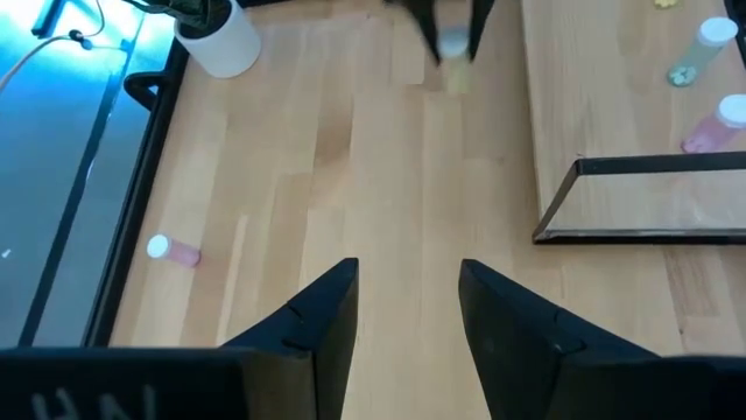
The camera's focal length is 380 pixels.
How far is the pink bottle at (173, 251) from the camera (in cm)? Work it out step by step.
True size ≈ 6.4 cm
Edges: (147, 242), (199, 260)
Size in pixels = √((199 - 147)² + (260 - 242)²) = 55 px
Depth = focal length · true size / size in pixels = 380 · 6.4 / 55 = 44.2 cm
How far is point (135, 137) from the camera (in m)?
1.752
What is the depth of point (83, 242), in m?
1.590
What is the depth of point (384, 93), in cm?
50.4
